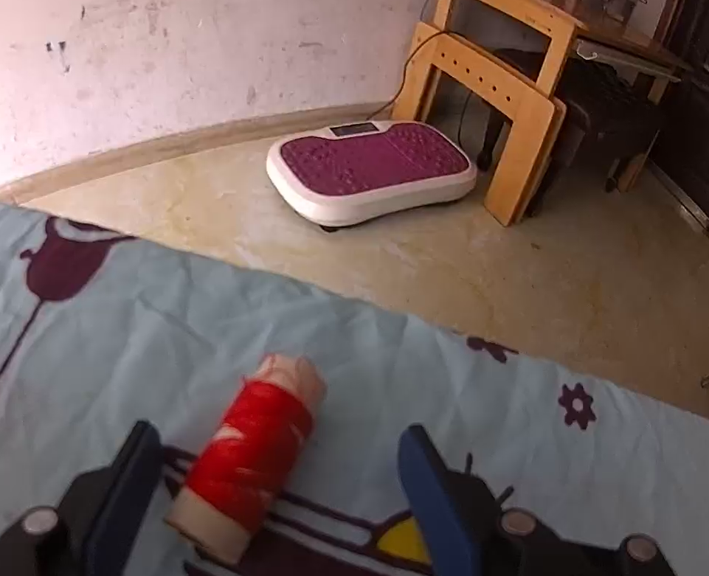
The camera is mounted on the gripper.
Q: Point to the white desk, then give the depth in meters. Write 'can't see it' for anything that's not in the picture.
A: can't see it
